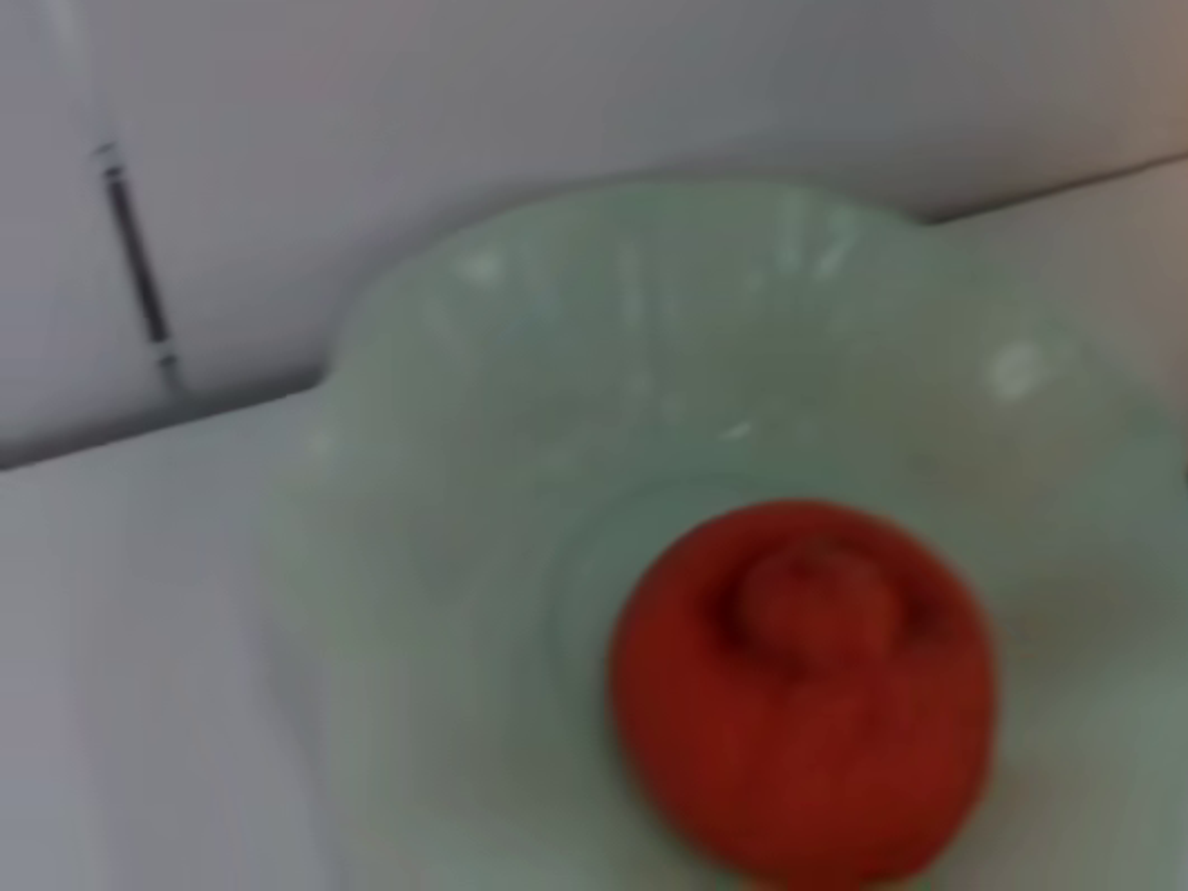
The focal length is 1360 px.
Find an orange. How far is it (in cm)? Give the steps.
Position in the image: (808, 690)
Edges: (611, 696), (994, 696)
Apparent size = 994 - 611 = 383 px
Actual size ≈ 8.2 cm
Distance from the camera = focal length × actual size / apparent size = 1360 × 8.2 / 383 = 29.1 cm
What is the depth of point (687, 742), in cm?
28.0
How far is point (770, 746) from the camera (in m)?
0.27
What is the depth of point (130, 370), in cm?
35.2
